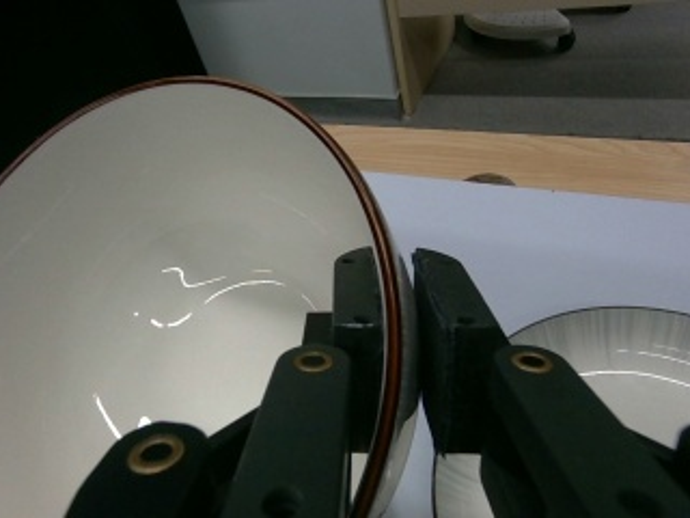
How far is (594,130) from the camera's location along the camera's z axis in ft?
4.155

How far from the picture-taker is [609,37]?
1.562 meters

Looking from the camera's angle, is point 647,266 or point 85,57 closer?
point 647,266

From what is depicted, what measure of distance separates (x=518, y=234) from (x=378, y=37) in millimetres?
1230

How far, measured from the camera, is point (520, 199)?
0.338 meters

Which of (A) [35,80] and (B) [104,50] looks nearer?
(A) [35,80]

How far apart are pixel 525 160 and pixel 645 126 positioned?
1.094 meters

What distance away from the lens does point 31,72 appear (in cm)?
113.1

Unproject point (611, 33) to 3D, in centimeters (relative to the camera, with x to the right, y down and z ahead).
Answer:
(91.6, -77.5, 158.1)

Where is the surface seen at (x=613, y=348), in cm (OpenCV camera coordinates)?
(13.3, 4.4, 22.8)

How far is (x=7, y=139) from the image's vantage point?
3.630 feet

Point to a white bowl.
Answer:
(143, 324)

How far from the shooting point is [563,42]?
156.4 centimetres

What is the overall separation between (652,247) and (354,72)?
1.346m

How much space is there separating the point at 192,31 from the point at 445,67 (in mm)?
889

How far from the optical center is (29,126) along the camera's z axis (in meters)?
1.147

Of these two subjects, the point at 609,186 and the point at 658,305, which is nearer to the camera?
the point at 658,305

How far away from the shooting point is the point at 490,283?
0.293 metres
